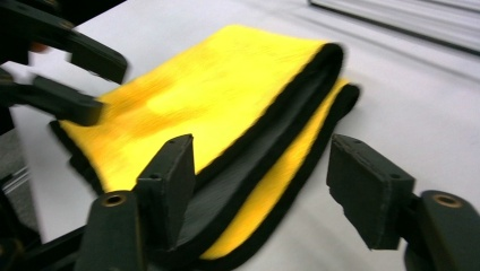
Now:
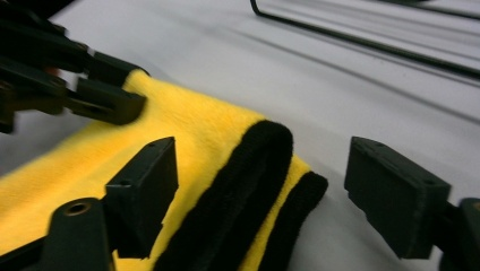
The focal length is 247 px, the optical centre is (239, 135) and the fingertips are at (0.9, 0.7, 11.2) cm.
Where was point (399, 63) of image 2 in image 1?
[411, 40]
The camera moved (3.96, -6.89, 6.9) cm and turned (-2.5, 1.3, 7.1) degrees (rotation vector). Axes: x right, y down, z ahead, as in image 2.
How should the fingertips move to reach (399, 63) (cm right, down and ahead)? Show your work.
In image 1: (411, 40)
Lens distortion: small
Corrected for the turn = (411, 40) rotated by (2.5, -1.3, -7.1) degrees = (392, 9)
Disparity in y = 9 − 63 = -54 px
Pixels from centre = 9 − 135 = -126 px
Depth = (focal length × move down − pixels from centre × move ahead) ÷ disparity = (247 × (-6.89) − (-126) × 6.9) ÷ (-54) = (-1701.83 − (-869.4)) ÷ (-54) = -832.43 ÷ (-54) = 15.4 cm
Right of the camera = (x − centre x) × depth ÷ focal length = (399 − 239) × 15.4 ÷ 247 = 10.0 cm
Down from the camera = (y − centre y) × depth ÷ focal length = (63 − 135) × 15.4 ÷ 247 = -4.5 cm
From the fingertips = (right, down, depth) − fingertips = (10.0, -4.5, 15.4) − (0.9, 0.7, 11.2) = (9.1, -5.2, 4.2) cm
Between the fingers? no
